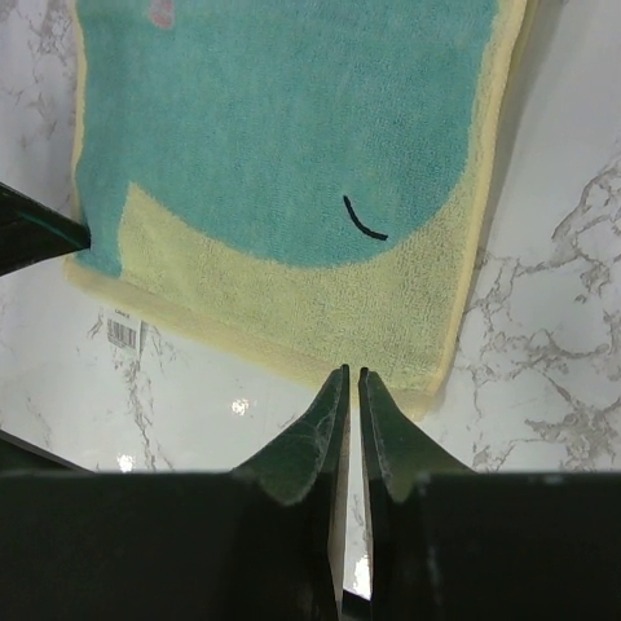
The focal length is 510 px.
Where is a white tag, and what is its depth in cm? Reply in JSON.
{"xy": [122, 329], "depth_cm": 30.6}
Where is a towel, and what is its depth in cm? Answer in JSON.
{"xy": [282, 158], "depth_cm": 24.0}
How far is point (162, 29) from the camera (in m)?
0.263
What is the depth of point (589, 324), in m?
0.197
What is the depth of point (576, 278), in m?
0.198
